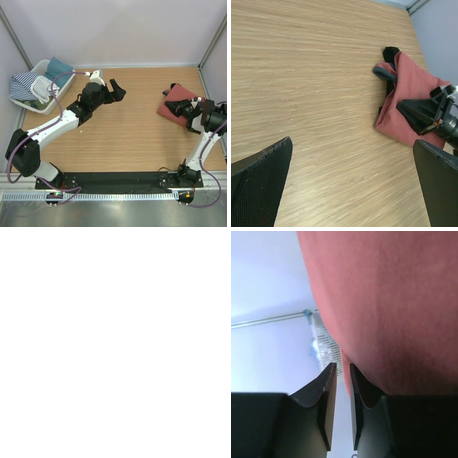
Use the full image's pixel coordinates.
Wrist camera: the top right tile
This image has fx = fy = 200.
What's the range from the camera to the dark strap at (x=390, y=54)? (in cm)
53.7
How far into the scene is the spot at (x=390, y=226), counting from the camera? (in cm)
41.0
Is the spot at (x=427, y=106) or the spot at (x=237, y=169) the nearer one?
spot at (x=237, y=169)
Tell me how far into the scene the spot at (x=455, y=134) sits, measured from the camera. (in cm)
43.1
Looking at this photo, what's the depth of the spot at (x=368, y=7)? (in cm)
57.9
